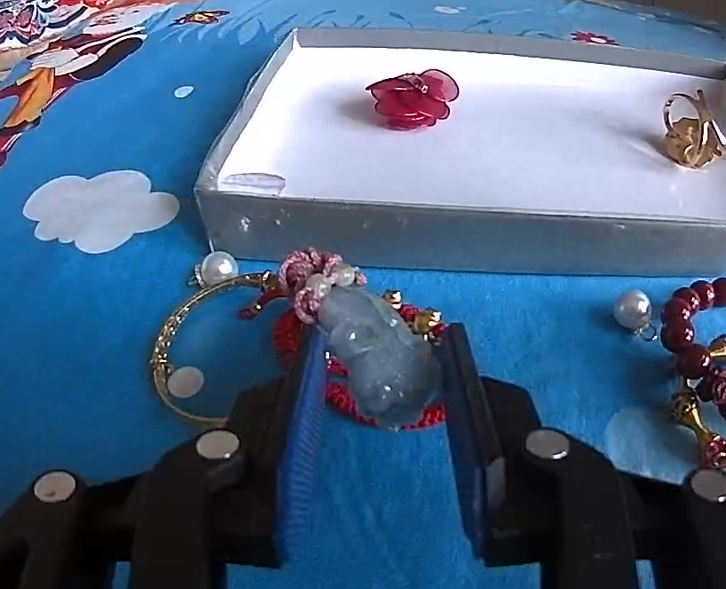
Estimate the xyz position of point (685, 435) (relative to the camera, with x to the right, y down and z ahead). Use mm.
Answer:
(102, 49, 151)

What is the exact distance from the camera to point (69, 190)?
0.812ft

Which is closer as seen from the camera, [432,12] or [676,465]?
[676,465]

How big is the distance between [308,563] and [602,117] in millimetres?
269

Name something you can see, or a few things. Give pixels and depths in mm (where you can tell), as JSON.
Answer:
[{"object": "cushion", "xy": [59, 3], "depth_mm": 572}, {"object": "gold ring", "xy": [693, 131]}, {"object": "pale jade pendant", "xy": [382, 366], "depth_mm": 115}, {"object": "grey tray", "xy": [520, 242], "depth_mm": 192}, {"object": "loose pearl", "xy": [633, 309], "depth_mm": 177}, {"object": "thin gold bangle", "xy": [178, 357]}]

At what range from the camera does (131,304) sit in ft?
0.647

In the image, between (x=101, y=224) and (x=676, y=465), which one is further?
(x=101, y=224)

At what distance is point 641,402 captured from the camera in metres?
0.162

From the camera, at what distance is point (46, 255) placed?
0.215 meters

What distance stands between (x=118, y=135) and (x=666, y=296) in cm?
29.1

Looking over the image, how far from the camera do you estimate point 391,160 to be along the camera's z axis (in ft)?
0.829

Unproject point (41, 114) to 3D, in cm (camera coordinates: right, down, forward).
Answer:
(-22.0, -11.2, 31.0)

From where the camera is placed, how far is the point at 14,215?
23.5 centimetres

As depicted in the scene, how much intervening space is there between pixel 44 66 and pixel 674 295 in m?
0.451

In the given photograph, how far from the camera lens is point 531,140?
0.264 meters

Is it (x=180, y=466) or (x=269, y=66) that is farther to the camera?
(x=269, y=66)

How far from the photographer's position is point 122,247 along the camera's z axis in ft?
0.719
